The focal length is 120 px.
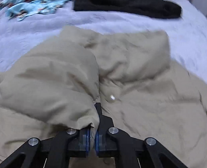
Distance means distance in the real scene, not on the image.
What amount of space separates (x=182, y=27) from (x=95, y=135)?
0.546 metres

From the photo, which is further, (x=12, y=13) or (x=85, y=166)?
(x=12, y=13)

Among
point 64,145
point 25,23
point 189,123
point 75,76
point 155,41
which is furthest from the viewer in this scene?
point 25,23

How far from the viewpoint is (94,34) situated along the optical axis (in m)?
0.231

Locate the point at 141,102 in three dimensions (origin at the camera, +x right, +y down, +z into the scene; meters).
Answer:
(0.066, 0.034, 0.207)

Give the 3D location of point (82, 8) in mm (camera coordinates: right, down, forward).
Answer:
(-70, -266, 372)

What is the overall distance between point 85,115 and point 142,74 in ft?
0.538

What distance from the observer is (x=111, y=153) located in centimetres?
7.0

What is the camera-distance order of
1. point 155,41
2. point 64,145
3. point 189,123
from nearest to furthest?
point 64,145 < point 189,123 < point 155,41

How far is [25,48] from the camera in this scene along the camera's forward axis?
277 mm

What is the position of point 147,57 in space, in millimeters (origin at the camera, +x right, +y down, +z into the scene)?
(84, -48, 217)

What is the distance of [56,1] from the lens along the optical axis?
0.416m

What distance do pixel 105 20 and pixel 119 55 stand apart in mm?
205

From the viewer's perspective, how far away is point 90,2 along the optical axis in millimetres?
395

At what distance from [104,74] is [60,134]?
6.04 inches

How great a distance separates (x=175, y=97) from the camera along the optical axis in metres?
0.203

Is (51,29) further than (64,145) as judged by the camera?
Yes

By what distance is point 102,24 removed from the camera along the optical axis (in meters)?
0.345

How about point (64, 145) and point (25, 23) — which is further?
point (25, 23)

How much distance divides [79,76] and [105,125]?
50 mm

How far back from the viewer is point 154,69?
0.724 feet

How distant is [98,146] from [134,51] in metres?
0.192

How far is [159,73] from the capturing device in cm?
22.2
